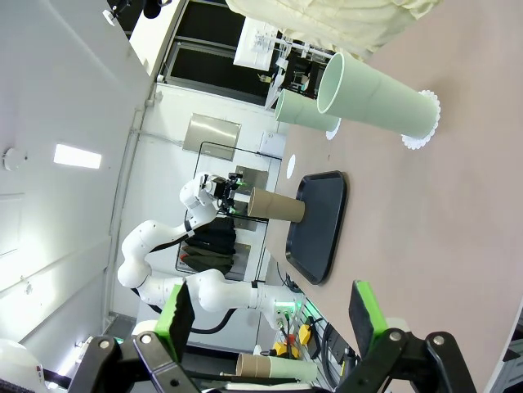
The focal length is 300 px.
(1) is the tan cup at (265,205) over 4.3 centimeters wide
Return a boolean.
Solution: true
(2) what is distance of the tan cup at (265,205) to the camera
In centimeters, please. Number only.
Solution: 83.0
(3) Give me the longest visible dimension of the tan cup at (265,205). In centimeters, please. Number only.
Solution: 16.4
